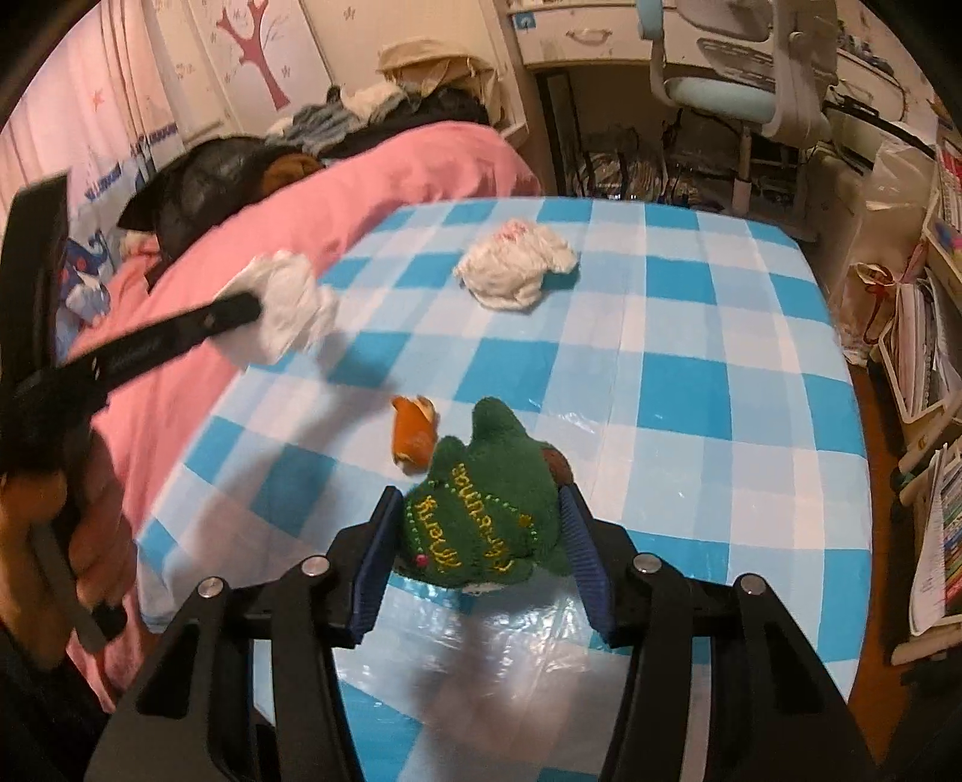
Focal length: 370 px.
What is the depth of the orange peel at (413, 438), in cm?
21.1
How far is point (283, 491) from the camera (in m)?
0.209
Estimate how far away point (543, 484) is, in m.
0.112
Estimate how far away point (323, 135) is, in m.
0.732
